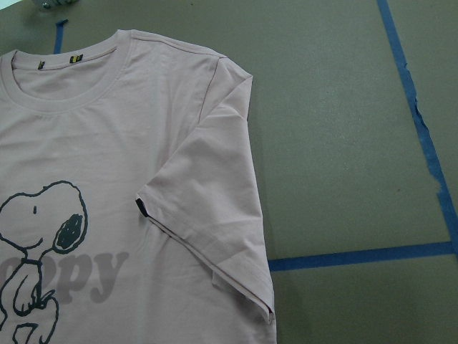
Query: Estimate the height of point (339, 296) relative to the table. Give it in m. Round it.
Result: 0.00m.
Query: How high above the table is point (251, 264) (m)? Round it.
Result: 0.02m.
